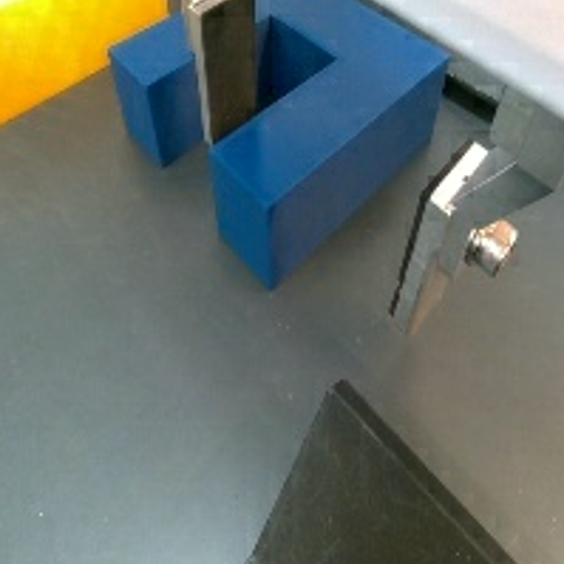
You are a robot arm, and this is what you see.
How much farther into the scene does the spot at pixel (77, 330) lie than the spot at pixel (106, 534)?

3.3 cm

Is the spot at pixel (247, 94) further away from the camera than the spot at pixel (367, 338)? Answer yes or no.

Yes

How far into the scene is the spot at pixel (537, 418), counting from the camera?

13.4 cm

